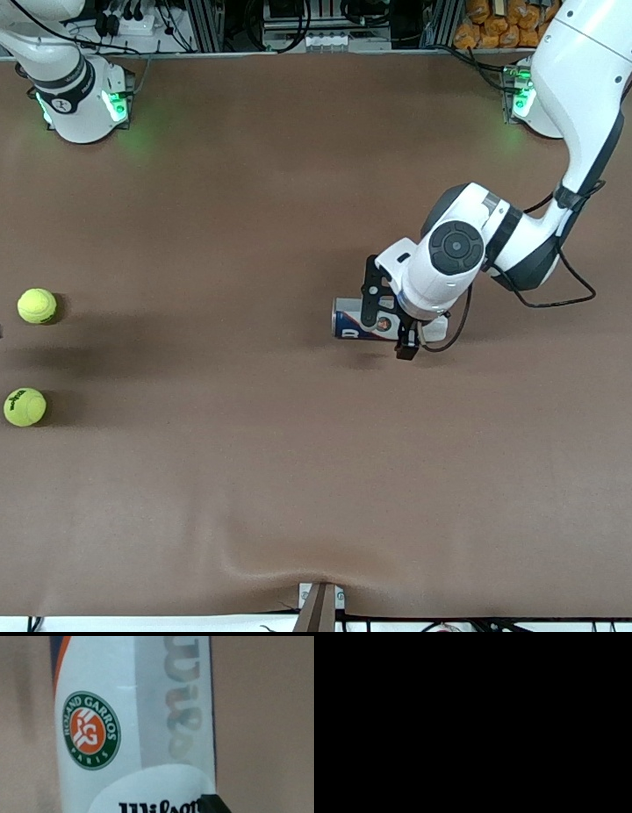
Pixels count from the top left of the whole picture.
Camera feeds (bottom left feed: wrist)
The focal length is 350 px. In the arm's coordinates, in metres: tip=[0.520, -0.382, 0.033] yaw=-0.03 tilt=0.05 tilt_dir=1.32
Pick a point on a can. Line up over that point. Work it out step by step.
Can: pixel (131, 681)
Going straight down, the gripper lands at: (98, 808)
Offset right in the picture ≈ 0.015 m
Offset up in the picture ≈ 0.060 m
Picture right, in the arm's axes = (cos(yaw), sin(yaw)) = (cos(-0.03), sin(-0.03)) = (1.000, -0.030)
Picture up, in the arm's axes = (-sin(yaw), cos(yaw)) = (0.030, 1.000)
Move = offset right × picture right + offset up × picture up = 0.015 × (1.000, -0.030) + 0.060 × (0.030, 1.000) = (0.017, 0.060) m
New position = tip + move = (0.520, -0.382) + (0.017, 0.060) = (0.537, -0.322) m
Distance to move = √(0.017² + 0.060²) = 0.062 m
Lined up already (within 0.02 m)? 0.062 ≥ 0.02, so no
